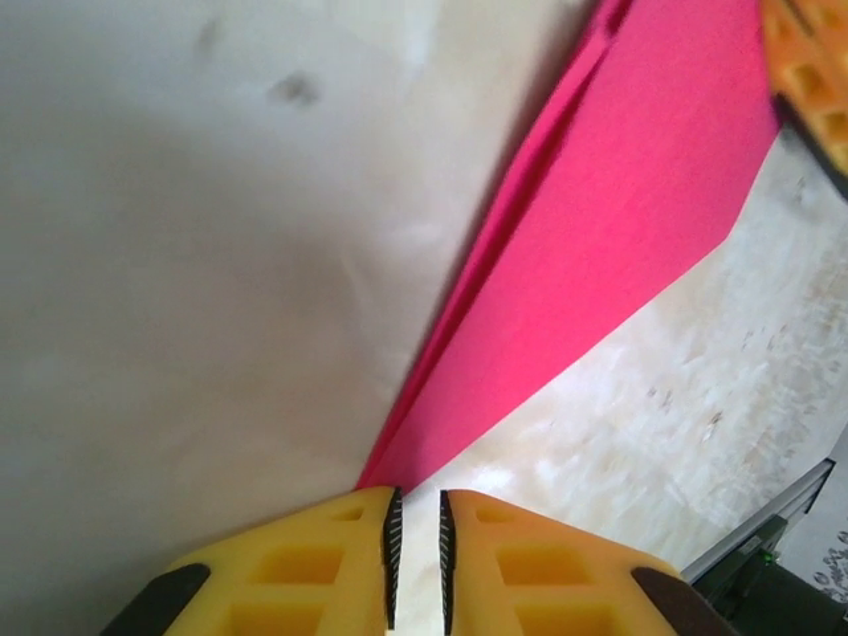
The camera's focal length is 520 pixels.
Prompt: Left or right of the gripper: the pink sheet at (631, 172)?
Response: right

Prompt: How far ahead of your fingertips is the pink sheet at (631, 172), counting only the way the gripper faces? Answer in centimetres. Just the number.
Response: 3.5

